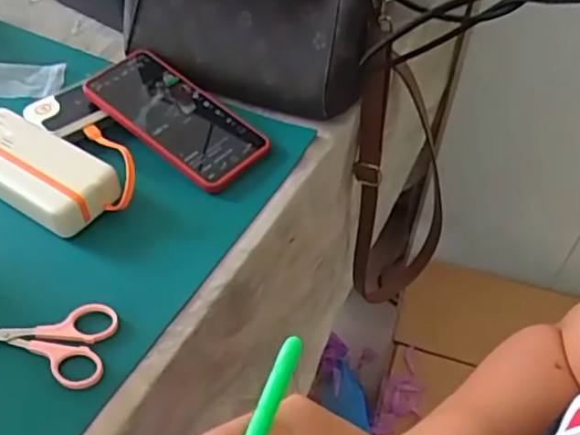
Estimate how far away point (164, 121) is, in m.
0.545
